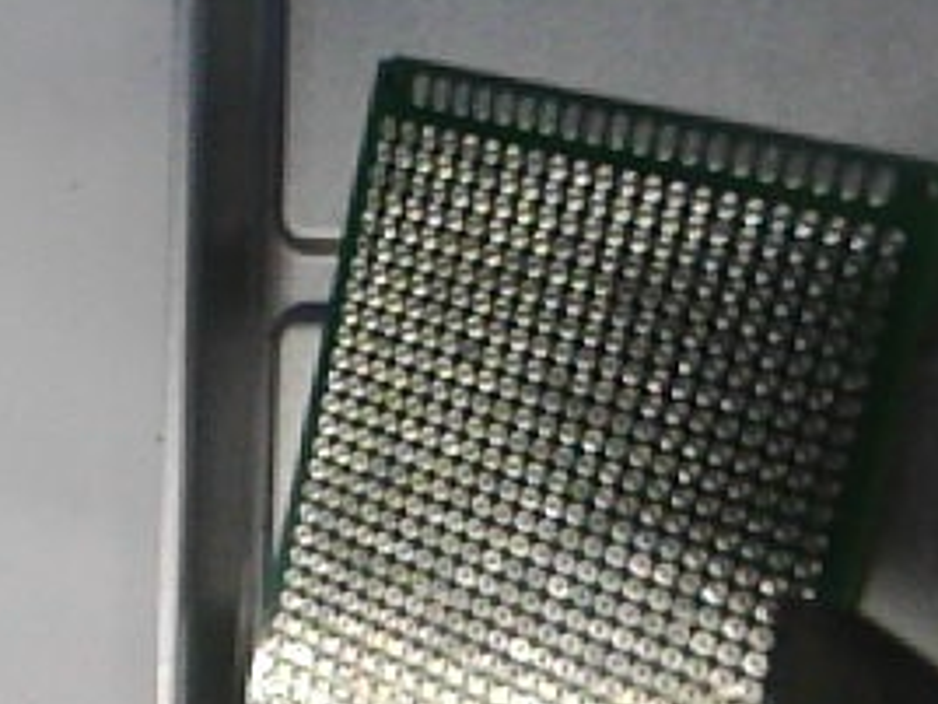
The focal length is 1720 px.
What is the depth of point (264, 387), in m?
0.20
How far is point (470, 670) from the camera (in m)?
0.18
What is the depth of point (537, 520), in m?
0.17
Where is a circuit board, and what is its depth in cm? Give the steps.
Position in the image: (621, 337)
Edges: (299, 468), (860, 590)
Span in the image = sqrt((860 - 299)^2 + (590 - 468)^2) = 574 px
Real span ≈ 6.0 cm
Depth = focal length * real span / span in the image = 1720 * 6.0 / 574 = 18.0 cm
